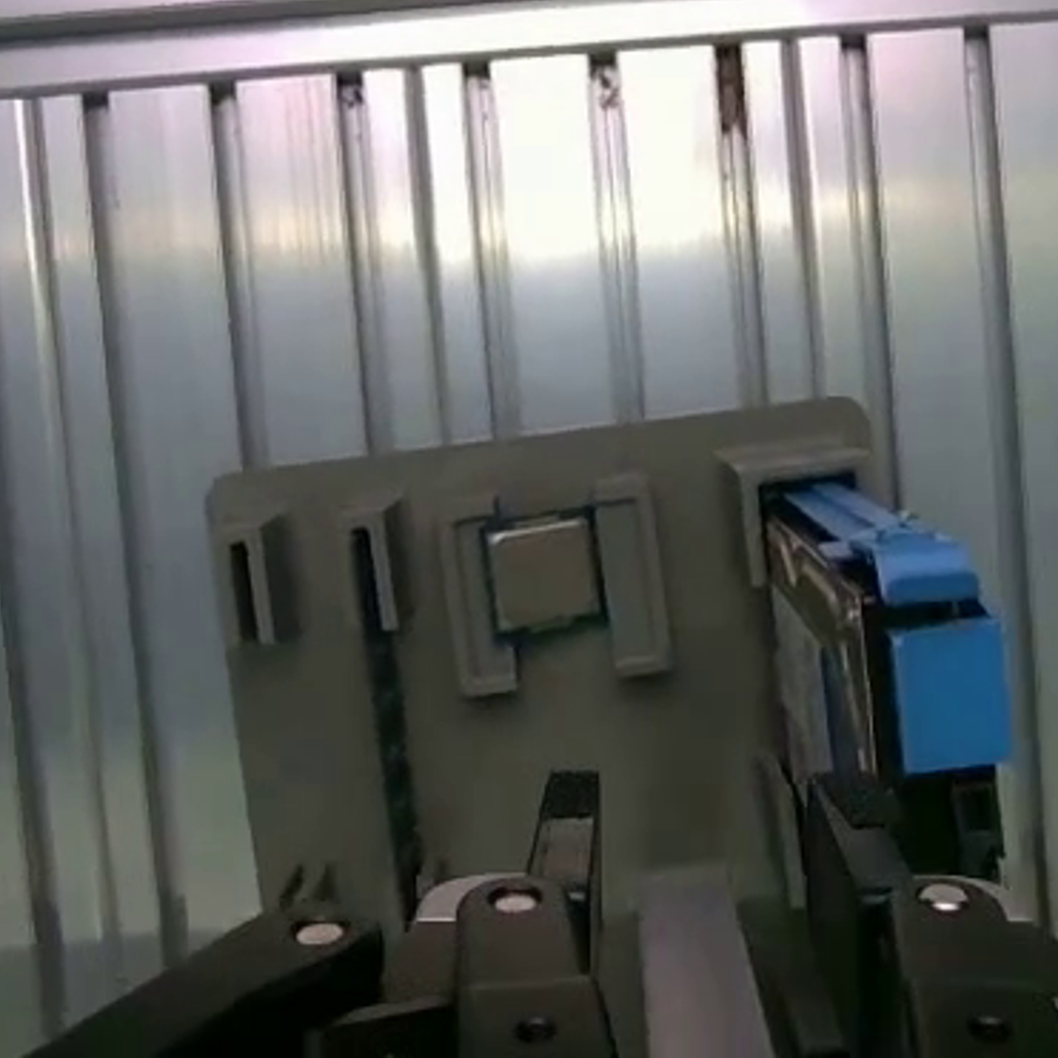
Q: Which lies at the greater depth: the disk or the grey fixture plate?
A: grey fixture plate
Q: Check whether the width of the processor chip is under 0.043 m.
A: yes
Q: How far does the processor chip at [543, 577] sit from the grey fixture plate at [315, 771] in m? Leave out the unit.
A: 0.096
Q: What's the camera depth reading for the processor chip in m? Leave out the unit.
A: 0.343
